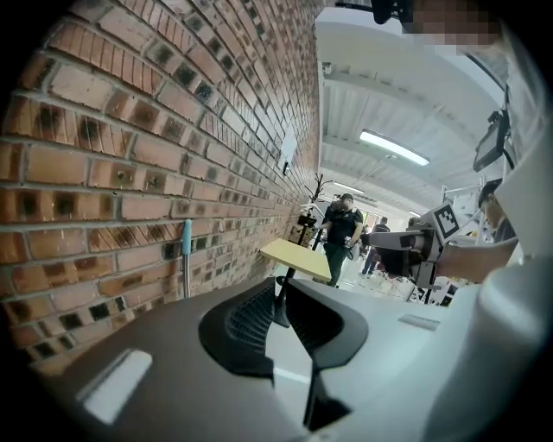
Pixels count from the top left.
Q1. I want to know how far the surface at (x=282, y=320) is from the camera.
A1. 1.17 m

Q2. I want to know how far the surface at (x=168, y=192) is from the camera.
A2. 0.26 m

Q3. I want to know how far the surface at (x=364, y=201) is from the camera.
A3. 4.22 m

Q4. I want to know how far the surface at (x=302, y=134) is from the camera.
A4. 1.09 m

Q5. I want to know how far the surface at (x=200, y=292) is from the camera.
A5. 0.47 m

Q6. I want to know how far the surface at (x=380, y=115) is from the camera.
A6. 1.35 m

